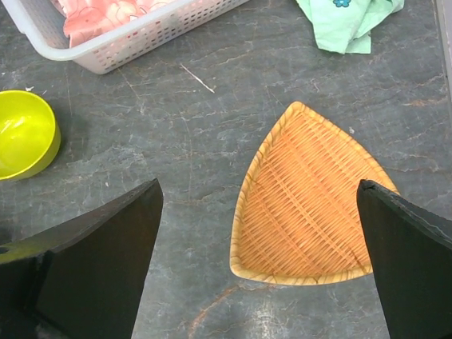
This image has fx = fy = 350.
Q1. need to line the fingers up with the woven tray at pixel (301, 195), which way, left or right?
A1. Right

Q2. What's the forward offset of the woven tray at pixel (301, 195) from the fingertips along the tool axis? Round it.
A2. 6 in

